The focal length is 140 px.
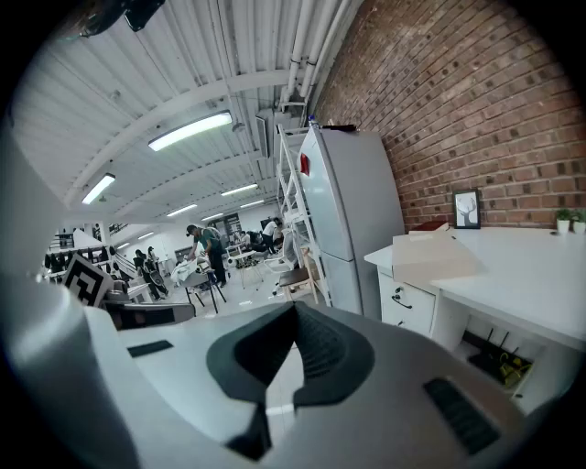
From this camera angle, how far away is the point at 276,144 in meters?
2.491

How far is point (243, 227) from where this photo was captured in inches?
164.10

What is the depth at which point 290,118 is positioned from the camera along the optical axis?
1806 millimetres

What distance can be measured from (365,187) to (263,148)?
2.618 meters

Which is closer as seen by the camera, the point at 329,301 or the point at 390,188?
the point at 390,188

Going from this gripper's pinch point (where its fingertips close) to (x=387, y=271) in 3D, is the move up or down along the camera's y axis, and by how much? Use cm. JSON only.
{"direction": "down", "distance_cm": 11.4}

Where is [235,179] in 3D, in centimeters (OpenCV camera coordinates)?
(-176.9, -163.3, 378.3)

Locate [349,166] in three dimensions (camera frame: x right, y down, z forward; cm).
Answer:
(33.6, -42.7, 77.9)

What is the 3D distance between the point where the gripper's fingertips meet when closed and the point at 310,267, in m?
1.527

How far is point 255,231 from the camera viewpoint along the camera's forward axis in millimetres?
4225

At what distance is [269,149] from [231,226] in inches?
103.52

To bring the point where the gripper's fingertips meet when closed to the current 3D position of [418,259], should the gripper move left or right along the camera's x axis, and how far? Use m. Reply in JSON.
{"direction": "right", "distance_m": 0.357}

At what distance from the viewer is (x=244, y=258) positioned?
4.045 meters

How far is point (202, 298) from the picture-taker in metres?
2.655

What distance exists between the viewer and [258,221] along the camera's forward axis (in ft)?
13.906

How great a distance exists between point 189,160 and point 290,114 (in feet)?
8.120

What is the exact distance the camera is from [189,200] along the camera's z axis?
3.830m

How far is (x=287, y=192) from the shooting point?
2101mm

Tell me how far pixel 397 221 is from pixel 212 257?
344.3 cm

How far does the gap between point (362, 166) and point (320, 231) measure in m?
0.573

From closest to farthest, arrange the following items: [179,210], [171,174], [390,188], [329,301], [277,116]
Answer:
1. [390,188]
2. [329,301]
3. [277,116]
4. [171,174]
5. [179,210]

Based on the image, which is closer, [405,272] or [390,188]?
[405,272]

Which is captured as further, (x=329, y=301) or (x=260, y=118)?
(x=260, y=118)

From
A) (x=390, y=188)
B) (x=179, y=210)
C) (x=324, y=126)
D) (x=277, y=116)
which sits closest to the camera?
(x=324, y=126)

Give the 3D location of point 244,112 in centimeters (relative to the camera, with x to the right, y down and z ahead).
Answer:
(-84.1, -201.6, 176.0)

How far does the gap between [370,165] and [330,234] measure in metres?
0.546

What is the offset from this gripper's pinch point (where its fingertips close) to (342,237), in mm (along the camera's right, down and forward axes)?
(291, -36, 694)
